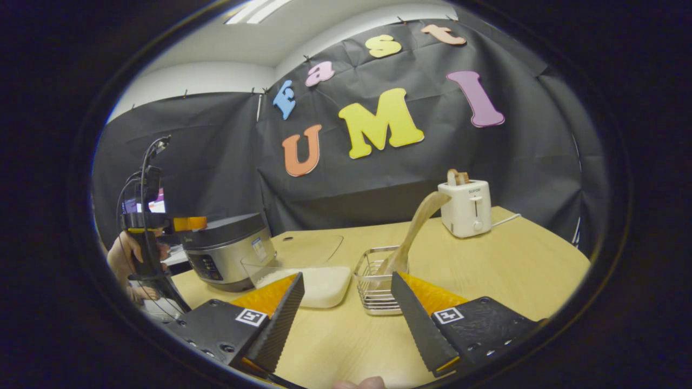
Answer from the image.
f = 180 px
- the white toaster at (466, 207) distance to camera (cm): 41
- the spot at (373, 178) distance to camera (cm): 75
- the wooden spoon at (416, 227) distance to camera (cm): 21
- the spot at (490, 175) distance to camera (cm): 51
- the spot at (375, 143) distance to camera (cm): 72
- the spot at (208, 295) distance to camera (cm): 33
